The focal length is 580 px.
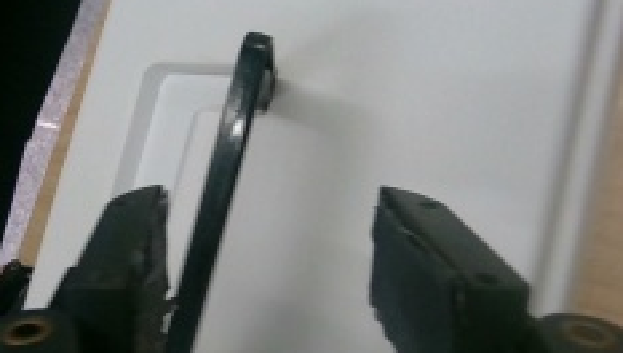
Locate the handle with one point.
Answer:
(217, 201)

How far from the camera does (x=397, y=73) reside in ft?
0.605

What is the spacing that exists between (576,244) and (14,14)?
1.162 m

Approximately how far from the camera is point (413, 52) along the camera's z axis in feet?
0.602

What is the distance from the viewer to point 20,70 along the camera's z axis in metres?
1.112

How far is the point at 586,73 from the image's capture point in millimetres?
160

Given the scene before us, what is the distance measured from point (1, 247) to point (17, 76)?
36.3 centimetres

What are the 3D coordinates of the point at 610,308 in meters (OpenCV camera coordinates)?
(0.122, 0.055, 0.258)

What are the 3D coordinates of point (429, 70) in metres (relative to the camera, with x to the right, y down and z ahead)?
(0.034, -0.031, 0.180)

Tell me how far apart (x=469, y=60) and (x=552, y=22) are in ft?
0.072

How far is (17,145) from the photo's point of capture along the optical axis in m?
1.146

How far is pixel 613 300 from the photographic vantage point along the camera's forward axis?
0.258 metres

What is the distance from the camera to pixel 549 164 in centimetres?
15.7

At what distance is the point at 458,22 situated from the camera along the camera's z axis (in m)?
0.179
